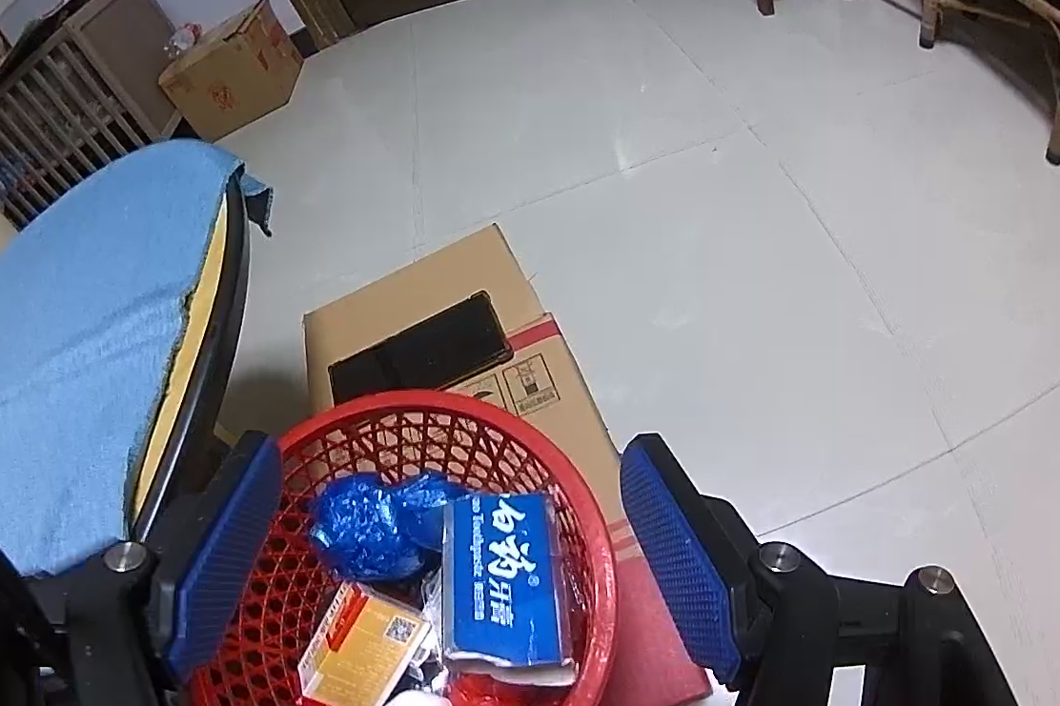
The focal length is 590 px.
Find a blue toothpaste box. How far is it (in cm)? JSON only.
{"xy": [504, 582], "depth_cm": 24.7}
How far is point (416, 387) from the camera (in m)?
0.51
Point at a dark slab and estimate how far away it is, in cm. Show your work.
Pixel: (418, 349)
Edge pixels: (333, 400), (500, 324)
Size in the image = sqrt((500 - 333)**2 + (400 - 324)**2) = 183 px
True size ~ 17.1 cm
Distance from the camera = focal length * true size / size in the image = 590 * 17.1 / 183 = 55.1 cm
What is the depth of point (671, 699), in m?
0.27
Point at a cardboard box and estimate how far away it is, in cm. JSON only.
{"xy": [438, 296], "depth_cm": 56.8}
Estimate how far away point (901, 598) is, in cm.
6.4
